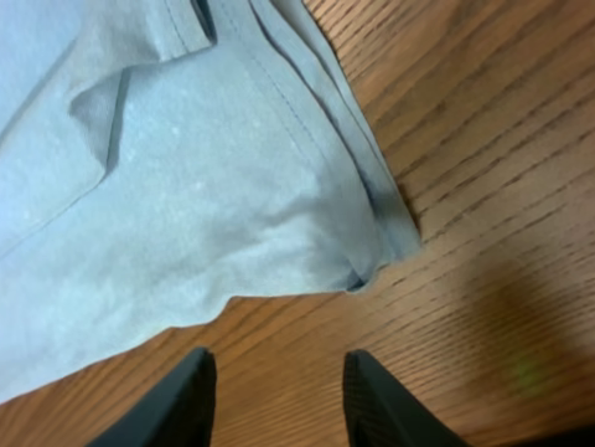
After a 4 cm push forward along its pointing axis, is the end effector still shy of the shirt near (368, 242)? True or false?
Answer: true
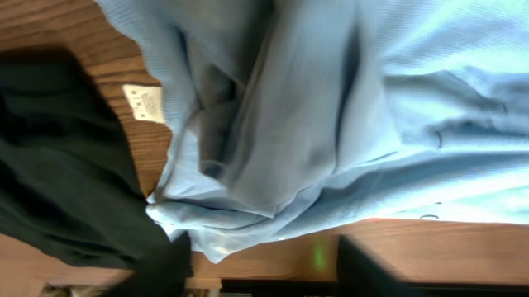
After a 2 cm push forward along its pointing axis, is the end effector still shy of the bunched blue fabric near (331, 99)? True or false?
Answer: true
